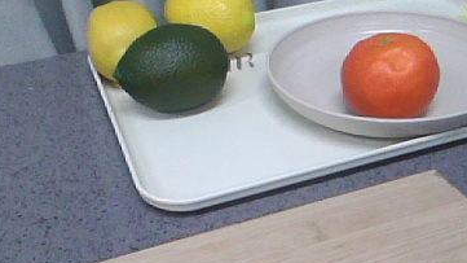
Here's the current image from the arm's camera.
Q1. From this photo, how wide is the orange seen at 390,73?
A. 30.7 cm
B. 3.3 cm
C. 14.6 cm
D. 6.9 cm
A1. D. 6.9 cm

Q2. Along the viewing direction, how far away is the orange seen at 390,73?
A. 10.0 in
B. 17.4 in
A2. B. 17.4 in

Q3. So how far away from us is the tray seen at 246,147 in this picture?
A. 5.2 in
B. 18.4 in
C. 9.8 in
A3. B. 18.4 in

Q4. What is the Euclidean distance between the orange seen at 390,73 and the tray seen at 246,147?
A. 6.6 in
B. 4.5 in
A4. B. 4.5 in

